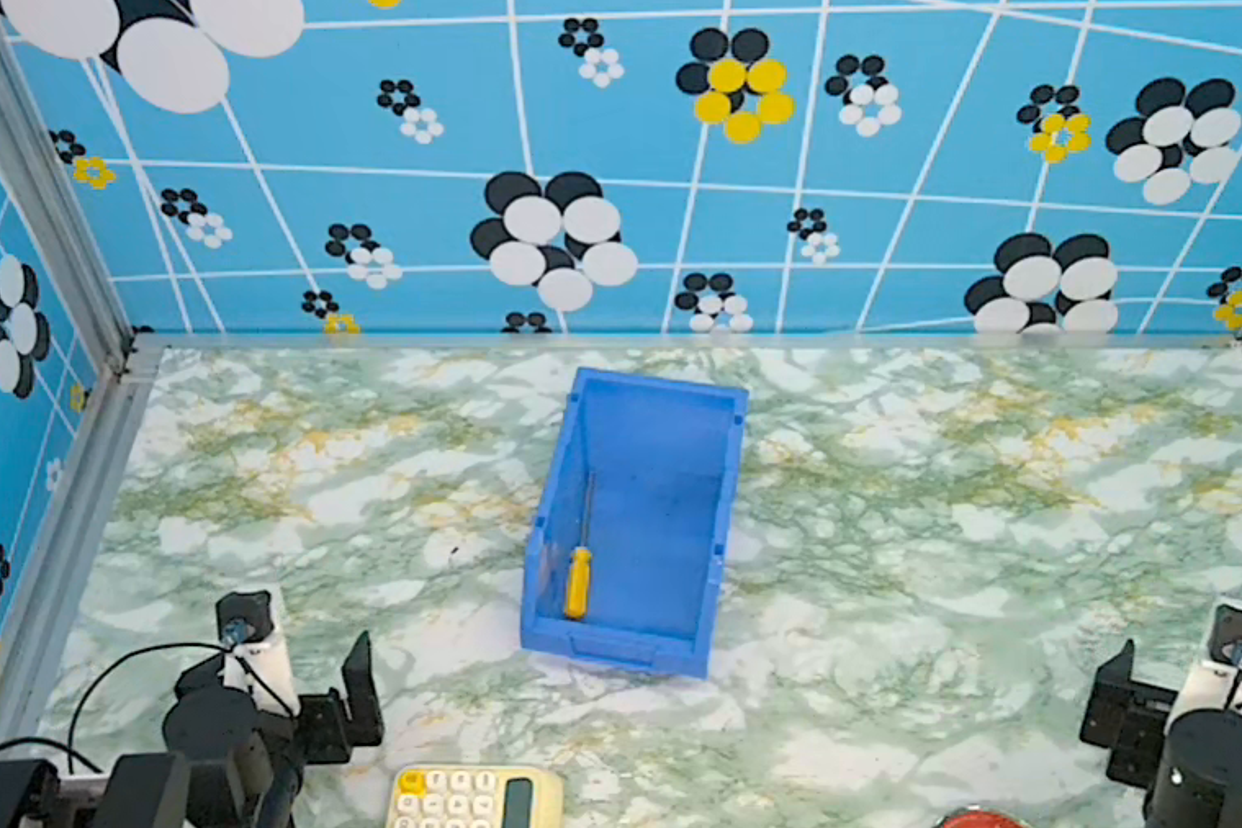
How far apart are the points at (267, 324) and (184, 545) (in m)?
0.285
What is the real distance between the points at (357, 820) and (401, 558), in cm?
24.0
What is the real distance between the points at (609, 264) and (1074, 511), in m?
0.498
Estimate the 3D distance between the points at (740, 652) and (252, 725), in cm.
42.4
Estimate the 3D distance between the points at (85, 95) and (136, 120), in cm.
4.5
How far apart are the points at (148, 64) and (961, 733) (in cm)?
87.4
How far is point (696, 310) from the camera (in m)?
1.248
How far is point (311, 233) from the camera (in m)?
1.172
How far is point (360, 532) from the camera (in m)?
1.084
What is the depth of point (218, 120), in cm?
106.8
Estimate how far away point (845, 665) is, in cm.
100.0
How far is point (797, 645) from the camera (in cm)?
100.9
